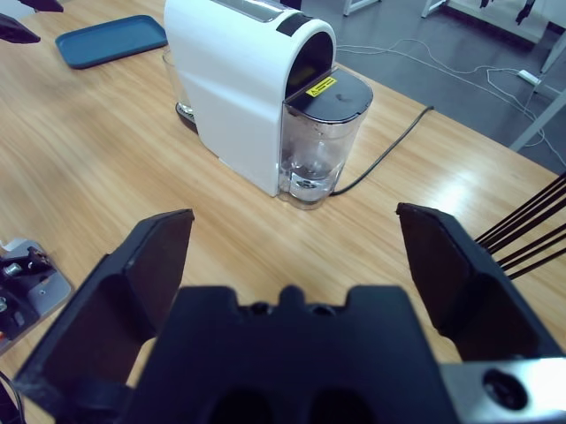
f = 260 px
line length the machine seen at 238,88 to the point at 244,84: 1.4 centimeters
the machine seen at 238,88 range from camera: 30.3 centimeters
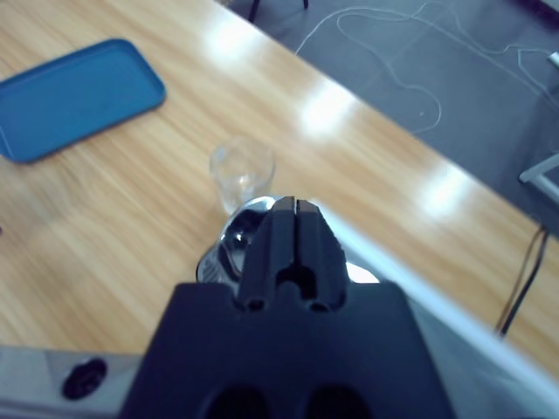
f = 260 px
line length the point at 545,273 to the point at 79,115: 73.6 centimeters
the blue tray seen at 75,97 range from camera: 38.7 centimeters
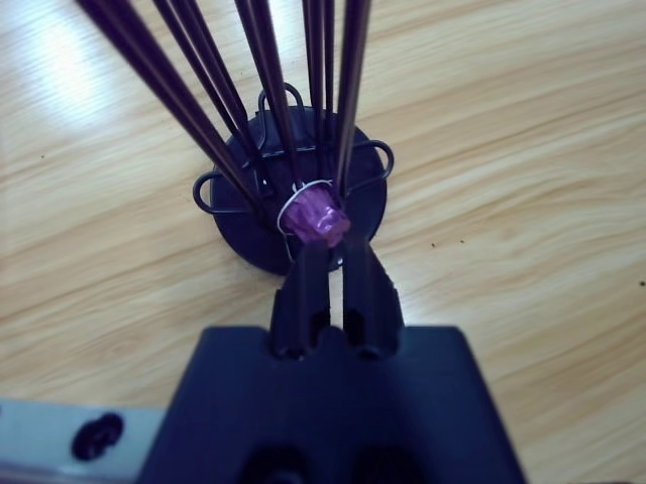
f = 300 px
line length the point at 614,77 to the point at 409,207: 18.9 centimeters
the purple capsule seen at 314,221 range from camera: 14.9 centimeters
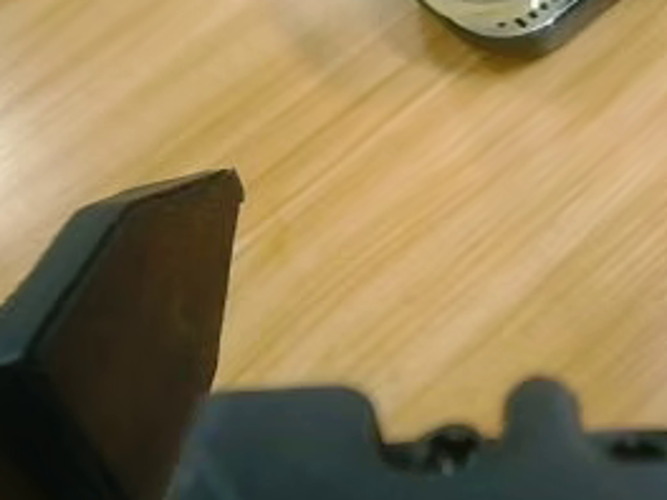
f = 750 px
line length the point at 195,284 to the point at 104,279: 2.0 centimeters
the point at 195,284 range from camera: 11.2 centimeters
